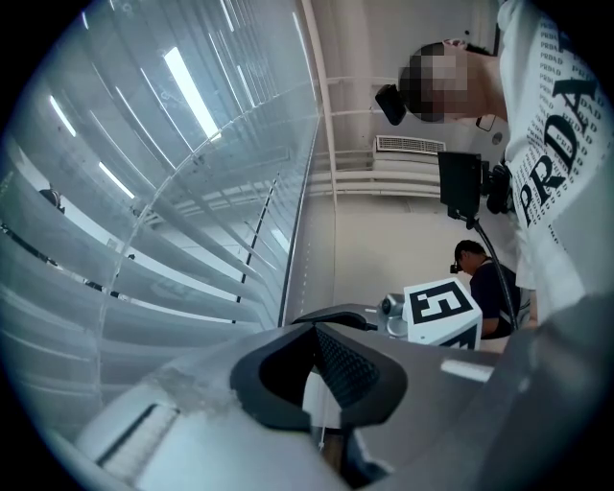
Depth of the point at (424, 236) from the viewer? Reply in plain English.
Looks like 1.44 metres.
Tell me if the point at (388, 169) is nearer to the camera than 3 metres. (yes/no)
yes
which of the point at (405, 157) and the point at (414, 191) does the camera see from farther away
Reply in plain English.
The point at (414, 191).
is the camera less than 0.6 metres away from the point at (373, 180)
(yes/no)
no
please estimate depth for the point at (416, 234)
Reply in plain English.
Around 1.47 metres.
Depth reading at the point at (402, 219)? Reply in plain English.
Approximately 1.57 metres.
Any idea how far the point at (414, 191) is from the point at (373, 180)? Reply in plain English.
Straight line: 0.51 metres.
